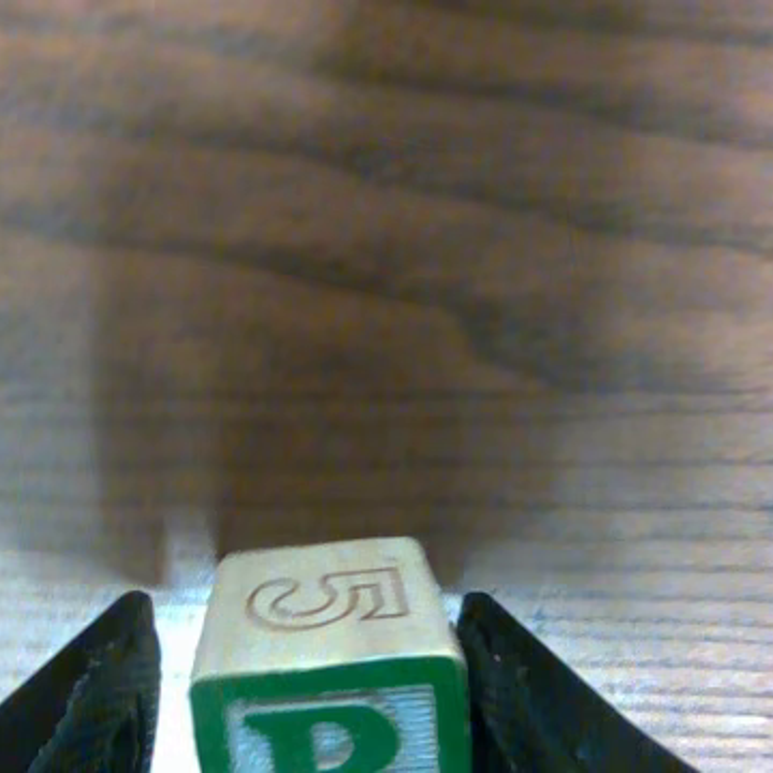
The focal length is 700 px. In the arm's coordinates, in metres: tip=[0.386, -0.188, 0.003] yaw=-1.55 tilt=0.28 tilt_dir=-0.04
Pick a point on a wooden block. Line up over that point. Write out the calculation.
Wooden block: at (327, 673)
Where the gripper would land: (290, 633)
Gap right in the image ≈ 0.003 m
Gap up in the image ≈ 0.009 m (as if seen from straight overhead; perspective puts the point's pixel below the landing spot)
Image right, in the arm's axes = (cos(yaw), sin(yaw)) = (cos(-1.55), sin(-1.55)) = (0.021, -1.000)
Image up, in the arm's axes = (-sin(yaw), cos(yaw)) = (1.000, 0.021)
Move = gap right · image right + gap up · image up = 0.003 · (0.021, -1.000) + 0.009 · (1.000, 0.021) = (0.009, -0.003) m
New position = tip + move = (0.386, -0.188) + (0.009, -0.003) = (0.395, -0.191) m
Length of the move = √(0.009² + (-0.003)²) = 0.009 m
Already lined up (within 0.02 m)? 0.009 < 0.02, so yes
